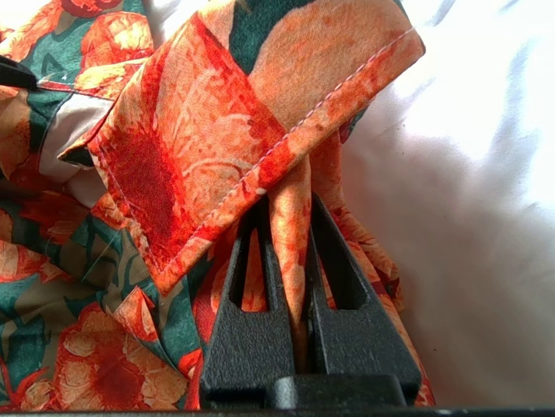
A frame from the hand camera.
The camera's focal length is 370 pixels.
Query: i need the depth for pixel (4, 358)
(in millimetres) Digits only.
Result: 260
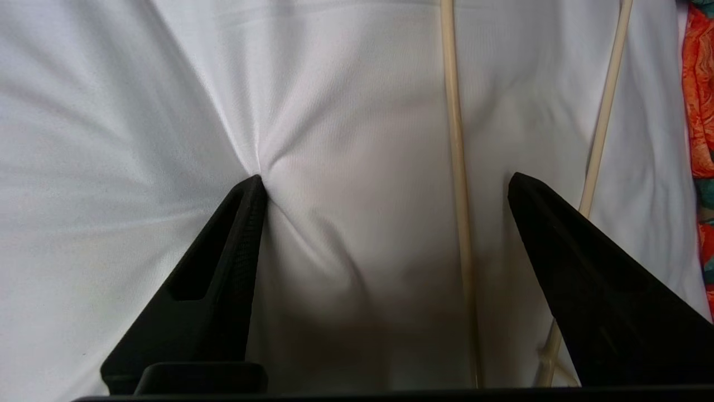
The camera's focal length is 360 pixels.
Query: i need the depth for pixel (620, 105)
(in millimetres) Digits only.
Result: 179
